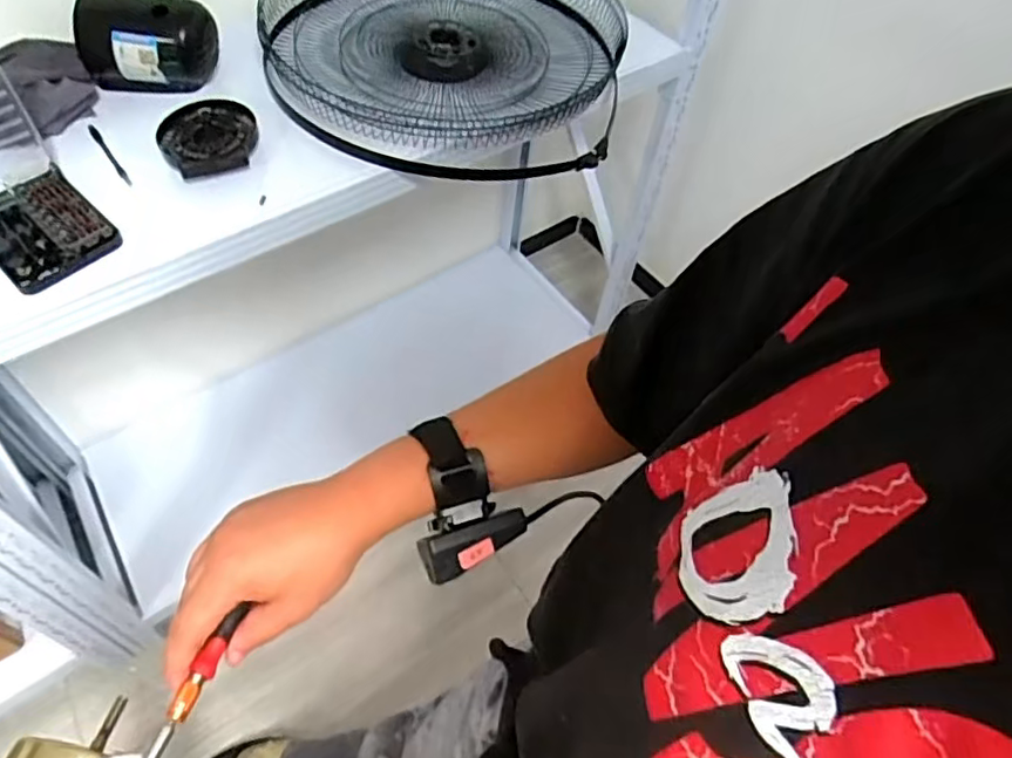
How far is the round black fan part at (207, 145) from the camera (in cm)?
81.1
